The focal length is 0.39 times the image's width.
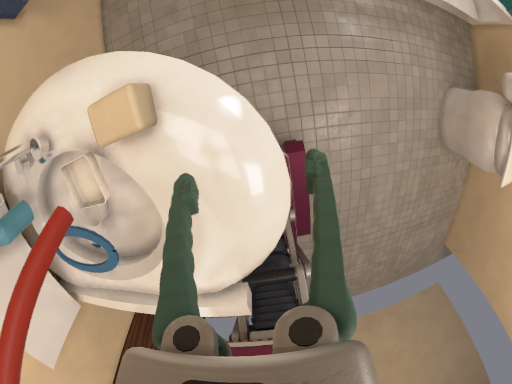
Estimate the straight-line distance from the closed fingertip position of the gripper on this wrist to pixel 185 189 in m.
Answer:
0.058

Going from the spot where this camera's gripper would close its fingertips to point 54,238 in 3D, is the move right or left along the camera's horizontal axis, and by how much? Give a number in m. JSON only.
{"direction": "left", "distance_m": 0.138}

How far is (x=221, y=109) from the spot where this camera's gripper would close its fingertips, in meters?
0.119

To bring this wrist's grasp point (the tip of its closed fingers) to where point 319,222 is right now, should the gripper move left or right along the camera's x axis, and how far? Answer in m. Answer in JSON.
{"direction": "right", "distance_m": 0.034}

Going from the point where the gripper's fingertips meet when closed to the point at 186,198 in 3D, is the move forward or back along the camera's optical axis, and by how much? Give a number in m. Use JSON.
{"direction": "back", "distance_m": 0.035}

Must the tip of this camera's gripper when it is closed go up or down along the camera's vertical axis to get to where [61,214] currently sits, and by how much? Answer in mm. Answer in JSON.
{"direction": "down", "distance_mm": 34}

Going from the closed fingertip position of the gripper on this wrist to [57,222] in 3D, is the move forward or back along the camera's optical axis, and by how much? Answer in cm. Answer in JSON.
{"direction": "back", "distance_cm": 7.9}

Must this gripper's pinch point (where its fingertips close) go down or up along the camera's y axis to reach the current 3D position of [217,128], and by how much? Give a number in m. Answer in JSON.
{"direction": "up", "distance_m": 0.063}

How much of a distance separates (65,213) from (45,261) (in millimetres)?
42

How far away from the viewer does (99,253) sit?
499mm

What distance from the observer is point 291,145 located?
983mm

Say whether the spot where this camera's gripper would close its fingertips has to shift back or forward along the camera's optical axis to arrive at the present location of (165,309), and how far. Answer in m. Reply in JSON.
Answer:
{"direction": "back", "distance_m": 0.115}

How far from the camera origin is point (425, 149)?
45.37 inches

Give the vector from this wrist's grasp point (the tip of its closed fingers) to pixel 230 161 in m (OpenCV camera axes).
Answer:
(-0.028, -0.023, 0.086)

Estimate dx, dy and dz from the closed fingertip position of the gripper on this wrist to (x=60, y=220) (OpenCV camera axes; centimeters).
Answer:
(-14.1, 3.8, -7.6)

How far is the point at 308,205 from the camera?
111.6 cm

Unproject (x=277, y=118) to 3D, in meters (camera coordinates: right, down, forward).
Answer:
(0.122, -0.418, 1.074)

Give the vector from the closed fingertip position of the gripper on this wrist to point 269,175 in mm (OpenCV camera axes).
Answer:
(25, -7, 117)

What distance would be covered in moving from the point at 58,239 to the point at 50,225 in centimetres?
1.2
